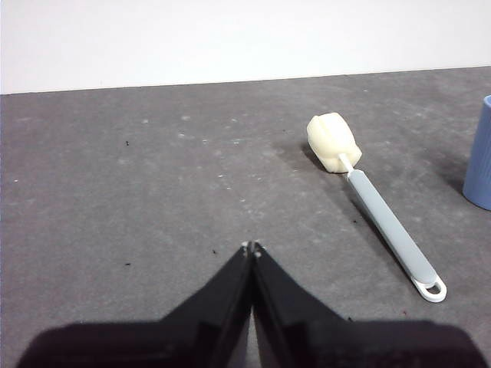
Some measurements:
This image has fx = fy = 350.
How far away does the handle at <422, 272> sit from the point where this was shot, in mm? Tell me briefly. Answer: The depth of the handle at <422, 272> is 276 mm.
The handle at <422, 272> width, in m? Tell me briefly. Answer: The width across the handle at <422, 272> works out to 0.020 m.
